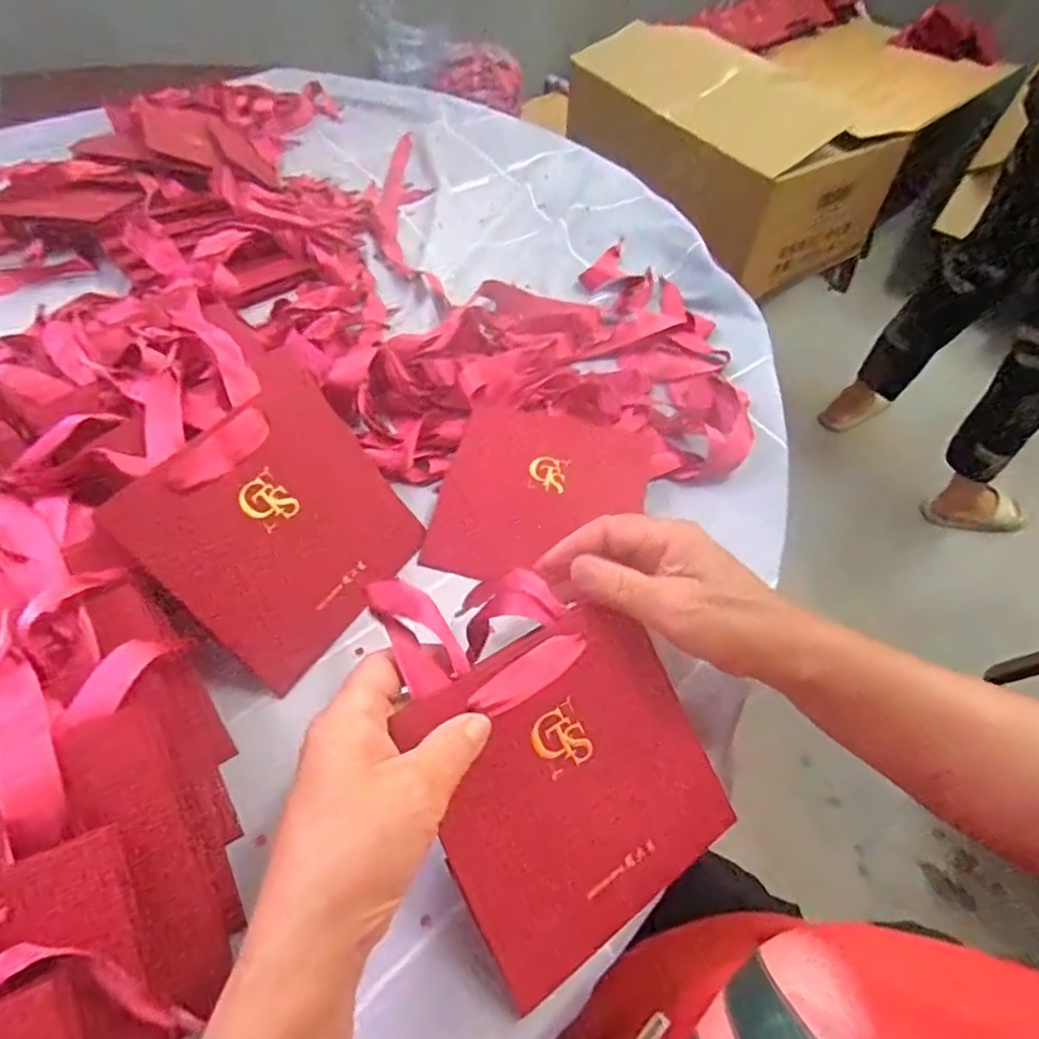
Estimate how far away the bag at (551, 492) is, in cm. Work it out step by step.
Opposite edges: (438, 492), (646, 492)
Real size ≈ 14.6 cm
Apparent size = 646 − 438 = 208 px
Focal length ≈ 630 px
Distance = focal length × real size / apparent size = 630 × 14.6 / 208 = 44.2 cm
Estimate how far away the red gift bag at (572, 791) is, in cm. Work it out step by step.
Opposite edges: (374, 583), (570, 976)
Real size ≈ 22.0 cm
Apparent size = √((570 − 374)² + (976 − 583)²) = 439 px
Distance = focal length × real size / apparent size = 630 × 22.0 / 439 = 31.6 cm
